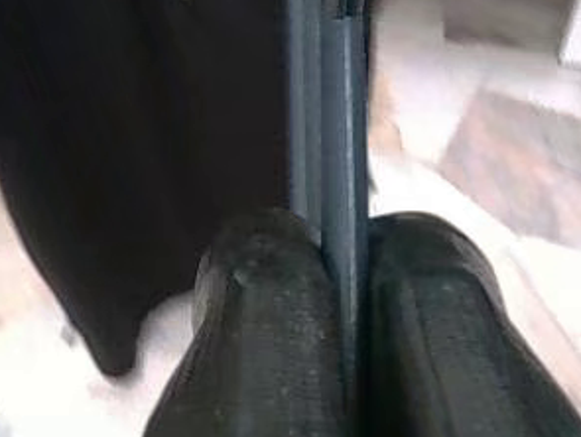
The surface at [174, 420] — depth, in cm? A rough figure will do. The surface at [174, 420] sits about 6 cm away.
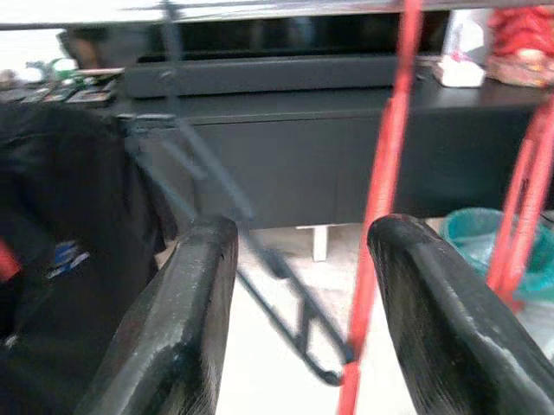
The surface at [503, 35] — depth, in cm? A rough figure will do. The surface at [503, 35] sits about 98 cm away.
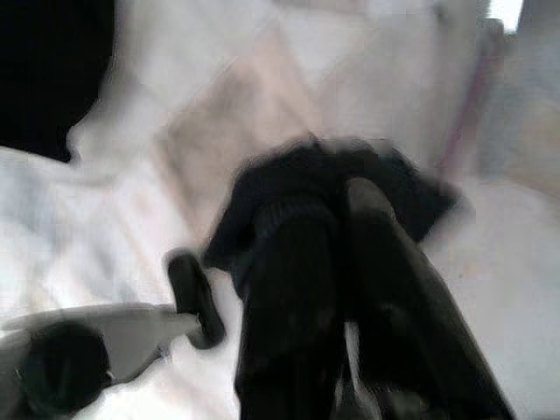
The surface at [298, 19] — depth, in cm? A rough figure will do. The surface at [298, 19] sits about 67 cm away.
